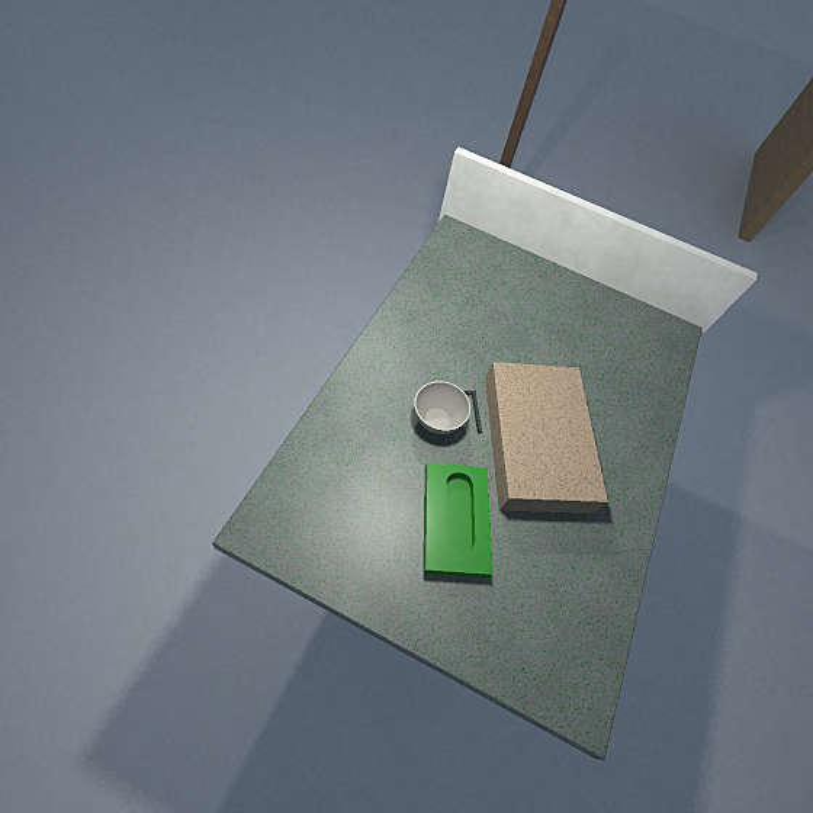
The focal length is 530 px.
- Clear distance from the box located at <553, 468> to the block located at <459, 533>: 2 centimeters
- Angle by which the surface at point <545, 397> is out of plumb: 90 degrees
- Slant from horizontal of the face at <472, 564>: 0 degrees
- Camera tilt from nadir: 32 degrees
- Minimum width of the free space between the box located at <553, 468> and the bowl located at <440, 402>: 5 centimeters
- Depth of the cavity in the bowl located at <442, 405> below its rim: 5 centimeters
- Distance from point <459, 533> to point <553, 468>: 18 centimeters
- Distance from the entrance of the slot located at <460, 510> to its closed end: 2 centimeters
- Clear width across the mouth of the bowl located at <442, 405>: 9 centimeters
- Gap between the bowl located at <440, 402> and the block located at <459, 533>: 5 centimeters
